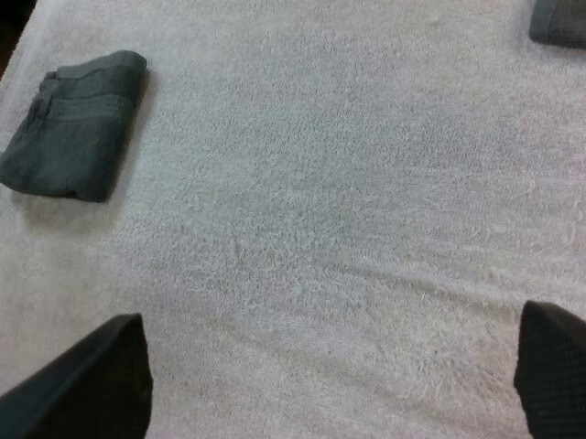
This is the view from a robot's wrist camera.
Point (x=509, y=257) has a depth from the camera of 0.362 m.
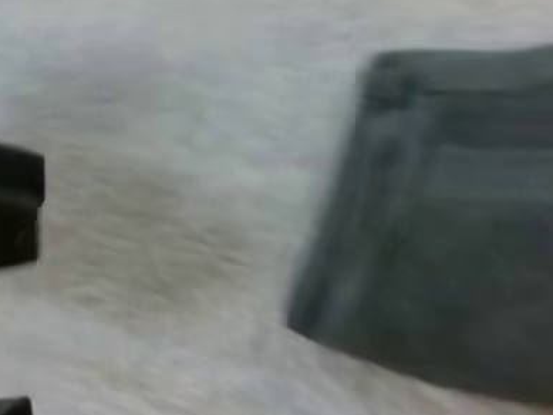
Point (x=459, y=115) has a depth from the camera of 0.387 m.
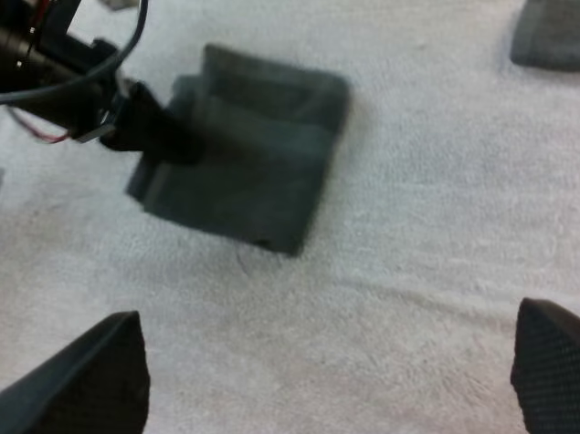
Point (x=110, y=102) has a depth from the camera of 0.398 m.
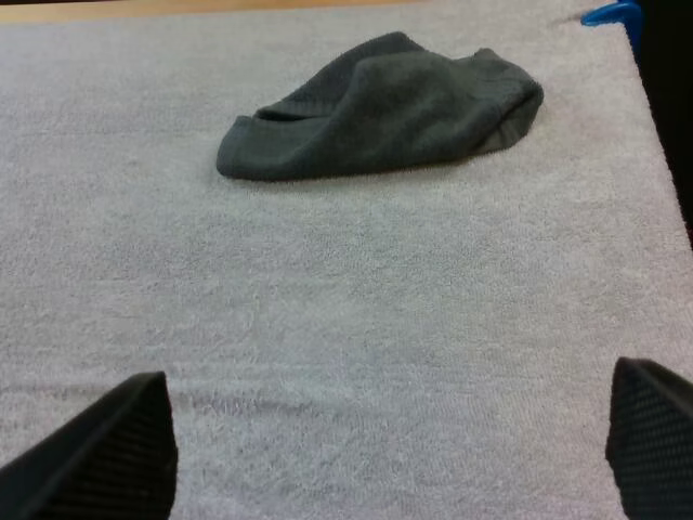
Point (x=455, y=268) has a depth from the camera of 0.424 m.
